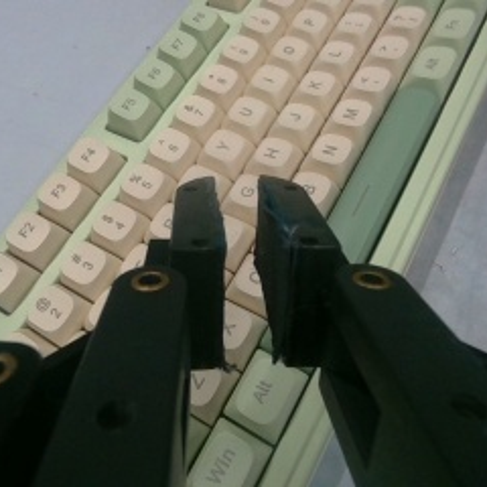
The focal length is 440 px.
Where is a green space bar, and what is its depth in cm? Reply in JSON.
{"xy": [360, 214], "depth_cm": 14.8}
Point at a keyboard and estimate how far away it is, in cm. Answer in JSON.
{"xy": [321, 94], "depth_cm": 17.4}
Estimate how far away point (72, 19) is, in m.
0.291
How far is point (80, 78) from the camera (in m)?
0.261
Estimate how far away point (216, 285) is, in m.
0.084
